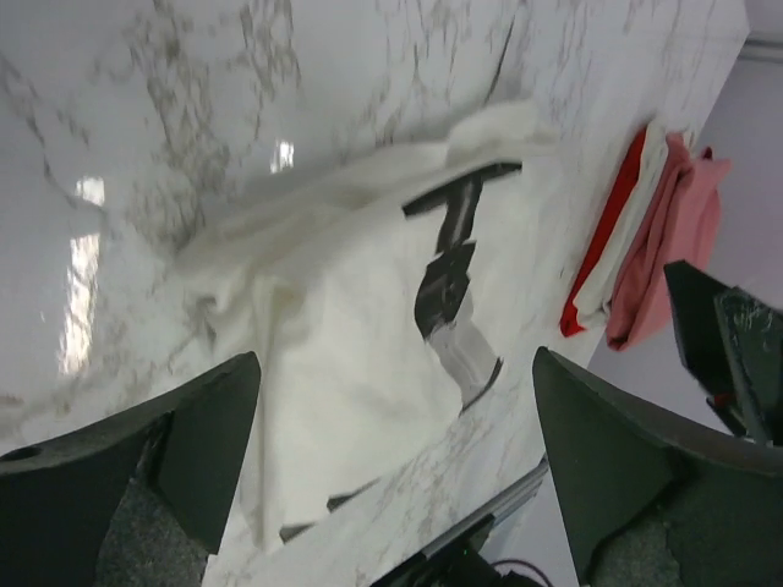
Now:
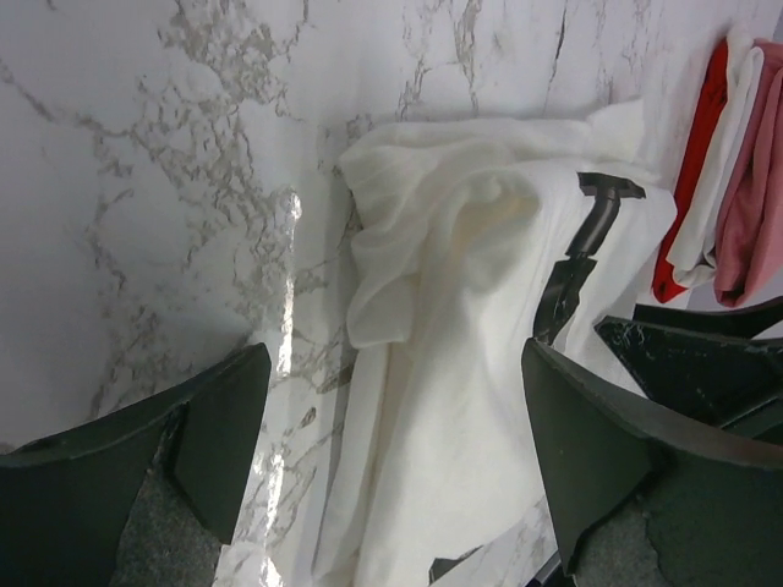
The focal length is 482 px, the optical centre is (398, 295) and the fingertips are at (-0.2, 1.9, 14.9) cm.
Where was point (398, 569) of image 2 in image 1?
[293, 506]
